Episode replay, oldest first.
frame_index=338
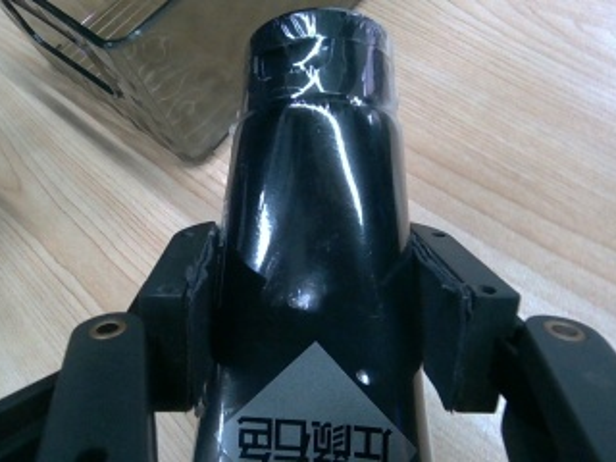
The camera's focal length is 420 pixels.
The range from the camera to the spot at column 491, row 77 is 0.20 m.
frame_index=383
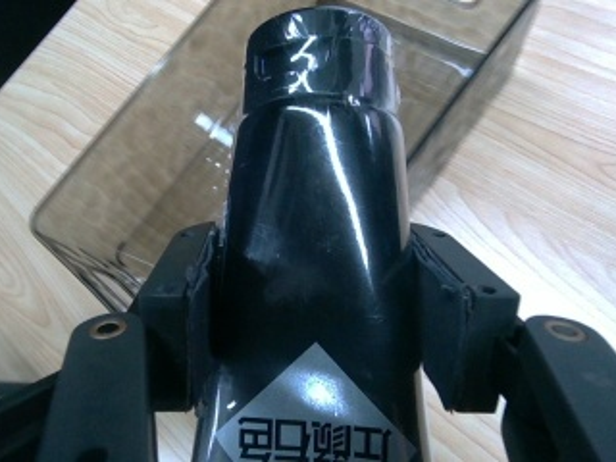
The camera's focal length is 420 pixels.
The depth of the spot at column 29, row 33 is 0.98 m.
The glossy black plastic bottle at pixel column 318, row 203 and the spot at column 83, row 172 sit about 0.20 m from each other.
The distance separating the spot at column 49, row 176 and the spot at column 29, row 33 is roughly 0.92 m.
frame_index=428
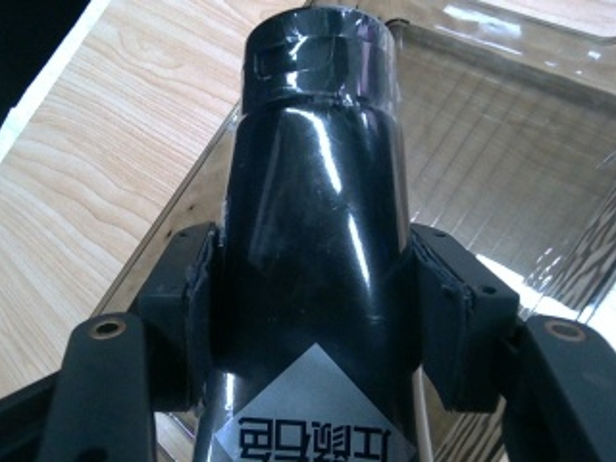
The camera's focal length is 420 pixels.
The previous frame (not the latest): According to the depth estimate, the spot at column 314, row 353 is 0.08 m from the camera.
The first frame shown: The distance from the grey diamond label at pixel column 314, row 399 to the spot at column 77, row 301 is 0.15 m.
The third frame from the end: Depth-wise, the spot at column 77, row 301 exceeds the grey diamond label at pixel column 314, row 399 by 0.11 m.
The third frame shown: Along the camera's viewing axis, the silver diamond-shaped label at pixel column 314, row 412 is 0.07 m out.
